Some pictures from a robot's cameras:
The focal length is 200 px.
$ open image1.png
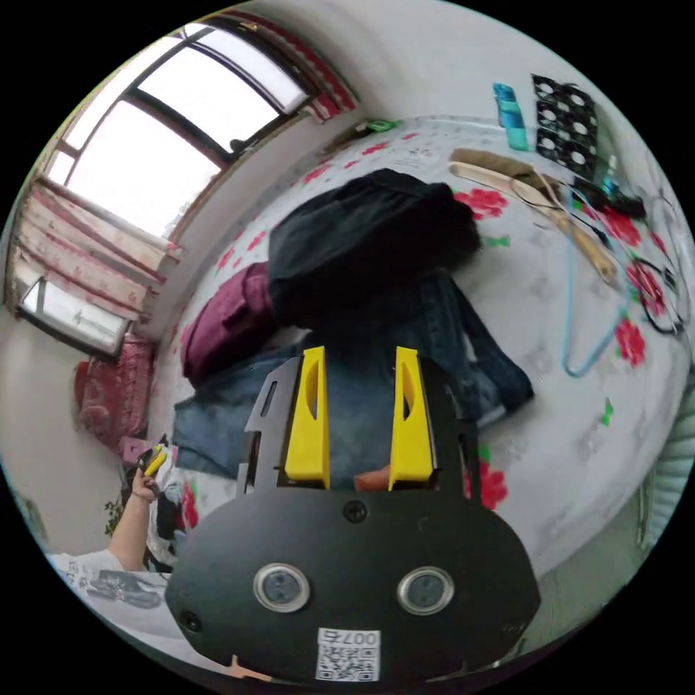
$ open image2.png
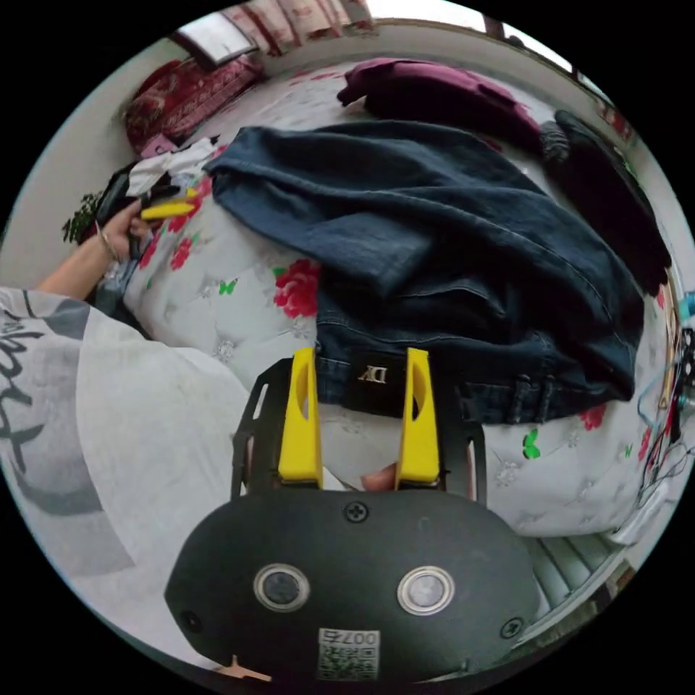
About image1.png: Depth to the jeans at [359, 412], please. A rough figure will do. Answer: 32 centimetres
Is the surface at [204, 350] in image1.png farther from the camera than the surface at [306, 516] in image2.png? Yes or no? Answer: yes
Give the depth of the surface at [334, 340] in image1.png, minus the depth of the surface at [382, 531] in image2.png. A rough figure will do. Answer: 36 centimetres
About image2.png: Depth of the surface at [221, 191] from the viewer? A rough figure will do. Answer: 31 centimetres
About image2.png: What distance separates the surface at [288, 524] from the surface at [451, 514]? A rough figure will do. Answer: 4 centimetres
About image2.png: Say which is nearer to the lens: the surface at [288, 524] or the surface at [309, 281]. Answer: the surface at [288, 524]
